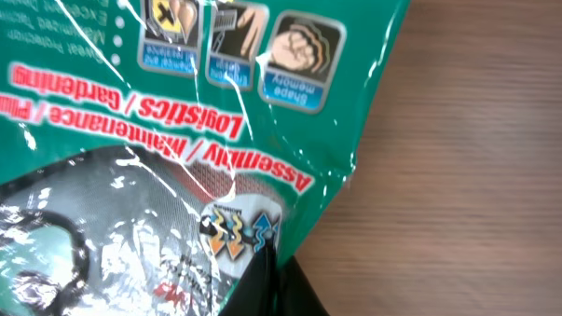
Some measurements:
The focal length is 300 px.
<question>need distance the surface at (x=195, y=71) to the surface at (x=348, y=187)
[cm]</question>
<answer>about 6.6 centimeters</answer>
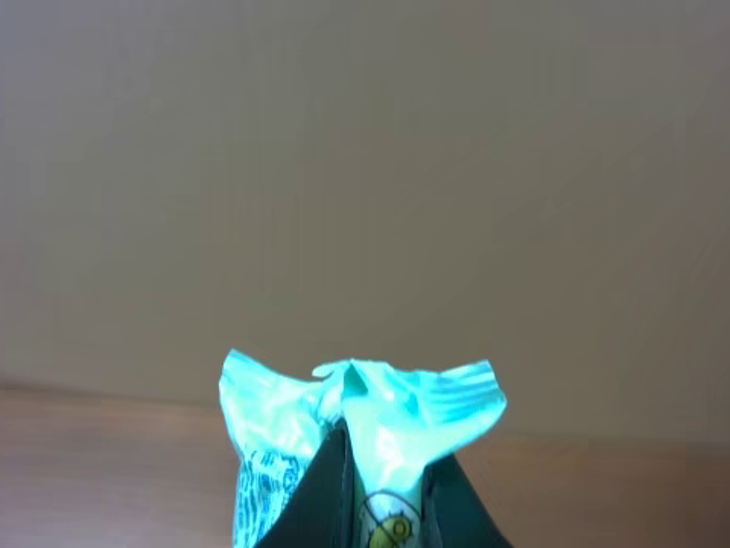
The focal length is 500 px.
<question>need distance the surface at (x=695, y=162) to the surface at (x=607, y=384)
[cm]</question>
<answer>about 19.6 centimeters</answer>
